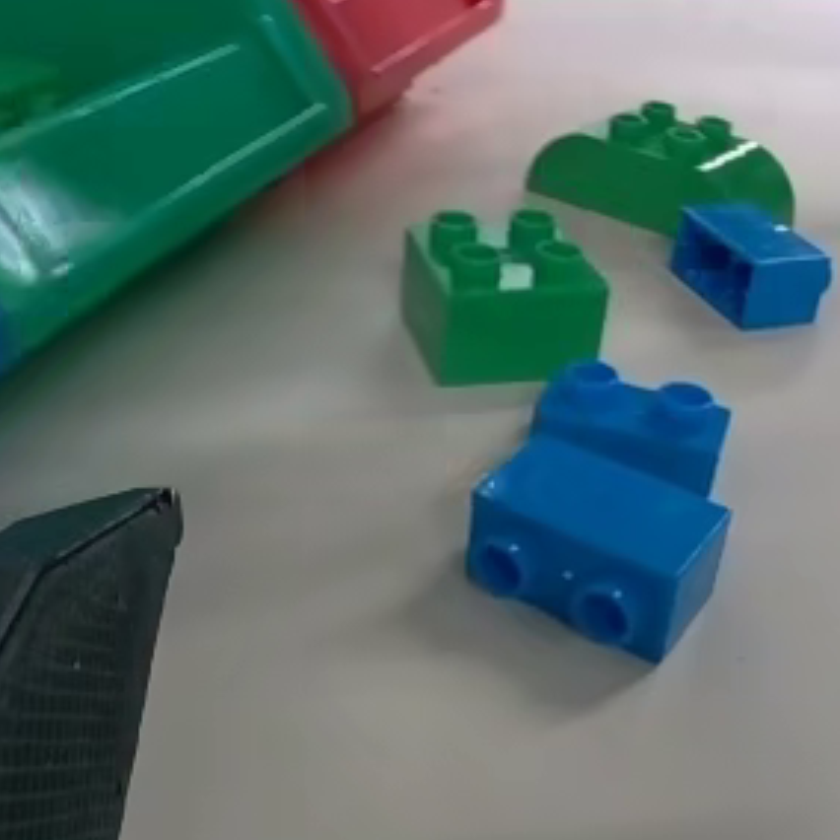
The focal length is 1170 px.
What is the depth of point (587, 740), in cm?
15.1
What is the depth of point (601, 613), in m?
0.164
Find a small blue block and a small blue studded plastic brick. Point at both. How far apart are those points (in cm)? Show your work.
Small blue block: at (590, 539), depth ≈ 16.1 cm
Small blue studded plastic brick: at (661, 430), depth ≈ 19.6 cm
Gap across the image ≈ 2.2 cm
Depth gap = 19.6 - 16.1 = 3.5 cm
Straight-line distance = sqrt(gap across the image^2 + depth gap^2) = sqrt(2.2^2 + 3.5^2) = 4.1 cm
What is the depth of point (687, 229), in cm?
27.3
